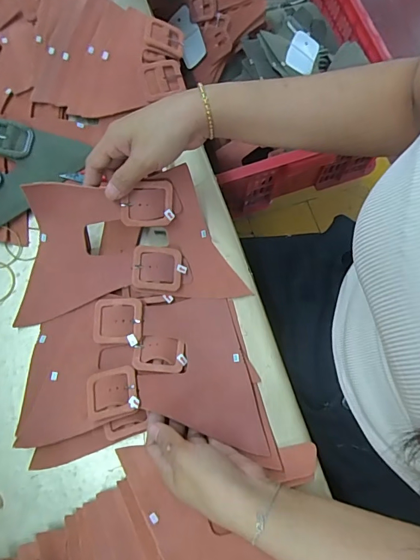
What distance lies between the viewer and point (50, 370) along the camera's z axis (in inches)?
16.65

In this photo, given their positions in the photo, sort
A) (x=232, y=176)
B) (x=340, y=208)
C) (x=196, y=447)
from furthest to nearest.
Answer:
(x=340, y=208) > (x=232, y=176) > (x=196, y=447)

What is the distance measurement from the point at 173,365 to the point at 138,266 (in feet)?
0.35

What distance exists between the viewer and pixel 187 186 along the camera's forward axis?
42.5 centimetres

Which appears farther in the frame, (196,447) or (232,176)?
(232,176)

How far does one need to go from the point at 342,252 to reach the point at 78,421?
324 millimetres

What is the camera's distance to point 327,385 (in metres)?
0.40

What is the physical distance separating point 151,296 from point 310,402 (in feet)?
0.65

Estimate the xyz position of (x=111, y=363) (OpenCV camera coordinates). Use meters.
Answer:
(-0.101, 0.086, 0.410)

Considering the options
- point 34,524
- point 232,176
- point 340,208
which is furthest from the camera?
point 340,208

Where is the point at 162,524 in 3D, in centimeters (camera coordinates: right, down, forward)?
(-4.2, 21.9, 35.8)

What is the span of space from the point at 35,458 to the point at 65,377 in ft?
0.27

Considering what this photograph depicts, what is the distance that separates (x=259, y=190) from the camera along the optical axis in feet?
2.64

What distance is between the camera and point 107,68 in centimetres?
47.9

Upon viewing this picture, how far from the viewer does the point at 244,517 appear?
28.9 cm

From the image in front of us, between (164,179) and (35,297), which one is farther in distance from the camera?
(35,297)

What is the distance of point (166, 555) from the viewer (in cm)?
34.3

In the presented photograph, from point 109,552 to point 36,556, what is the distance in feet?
0.22

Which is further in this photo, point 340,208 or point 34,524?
point 340,208

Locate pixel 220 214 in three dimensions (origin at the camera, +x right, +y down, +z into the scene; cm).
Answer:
(1.2, -7.9, 47.9)

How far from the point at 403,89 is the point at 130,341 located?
0.34 meters

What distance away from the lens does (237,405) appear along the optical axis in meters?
0.41

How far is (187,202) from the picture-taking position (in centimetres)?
43.2
